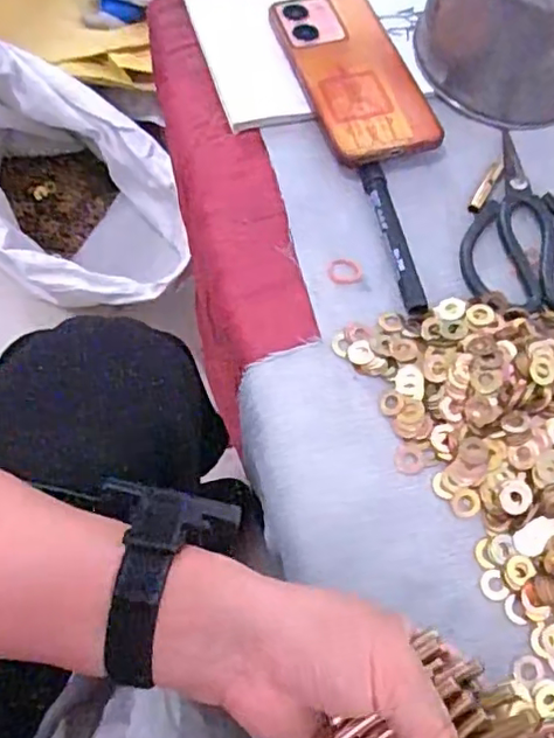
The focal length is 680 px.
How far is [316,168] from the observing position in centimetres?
46.3

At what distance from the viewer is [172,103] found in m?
0.491

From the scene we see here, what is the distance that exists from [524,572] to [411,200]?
0.245 meters

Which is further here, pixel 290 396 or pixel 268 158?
pixel 268 158

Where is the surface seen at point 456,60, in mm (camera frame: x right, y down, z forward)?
(124, -209, 472)

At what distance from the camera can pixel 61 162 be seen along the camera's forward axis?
0.940 m

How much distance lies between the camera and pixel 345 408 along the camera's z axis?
1.297 feet

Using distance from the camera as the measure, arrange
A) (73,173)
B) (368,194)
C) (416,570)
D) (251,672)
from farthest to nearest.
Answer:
(73,173)
(368,194)
(416,570)
(251,672)

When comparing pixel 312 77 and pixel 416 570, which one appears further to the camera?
pixel 312 77

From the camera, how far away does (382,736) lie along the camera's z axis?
11.11 inches

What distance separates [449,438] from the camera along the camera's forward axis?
38.1 cm

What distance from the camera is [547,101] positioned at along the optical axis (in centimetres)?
46.9

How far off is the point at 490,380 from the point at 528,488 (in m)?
0.064

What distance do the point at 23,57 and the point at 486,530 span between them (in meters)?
0.618

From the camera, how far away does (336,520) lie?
363 mm

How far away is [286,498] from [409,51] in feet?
1.144

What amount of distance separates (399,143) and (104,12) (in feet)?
1.948

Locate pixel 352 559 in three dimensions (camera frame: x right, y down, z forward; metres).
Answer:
(0.041, 0.103, 0.355)

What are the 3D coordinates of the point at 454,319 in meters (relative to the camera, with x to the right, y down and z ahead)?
(0.110, -0.029, 0.415)

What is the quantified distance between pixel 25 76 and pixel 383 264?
458mm

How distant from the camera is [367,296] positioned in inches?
16.94

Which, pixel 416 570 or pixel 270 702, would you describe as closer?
pixel 270 702

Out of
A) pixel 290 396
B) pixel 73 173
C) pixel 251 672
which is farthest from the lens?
pixel 73 173
